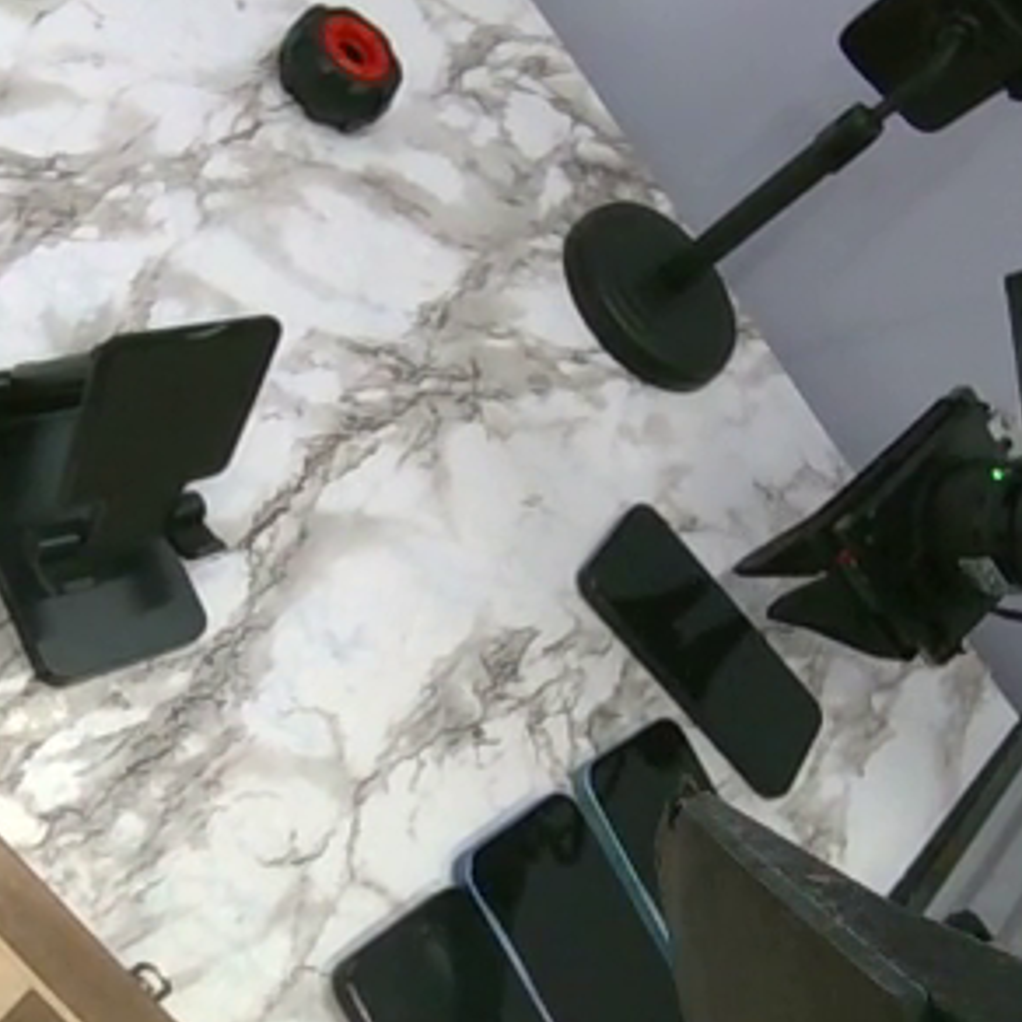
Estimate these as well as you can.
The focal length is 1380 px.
* **grip width for the red-and-black knob @ (x=337, y=61) (millimeters):** 55
* **the black phone stand @ (x=75, y=456) distance from lens (millimeters):** 417
